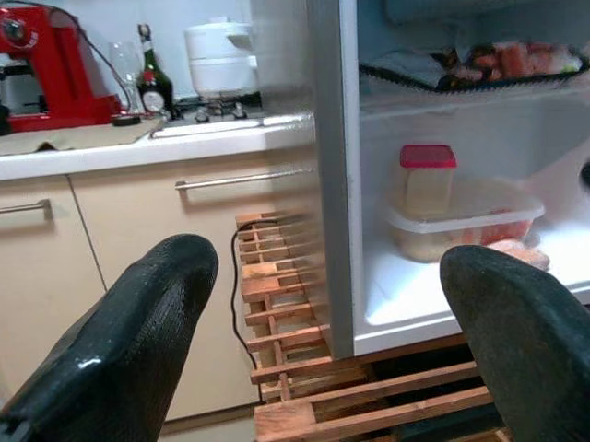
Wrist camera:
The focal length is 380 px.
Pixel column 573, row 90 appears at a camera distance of 17 in.
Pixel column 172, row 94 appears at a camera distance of 41 in.
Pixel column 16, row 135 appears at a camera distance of 32 in.
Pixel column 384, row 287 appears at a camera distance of 17 in.
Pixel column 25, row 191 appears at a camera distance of 26 in.
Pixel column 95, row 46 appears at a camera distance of 39 in.
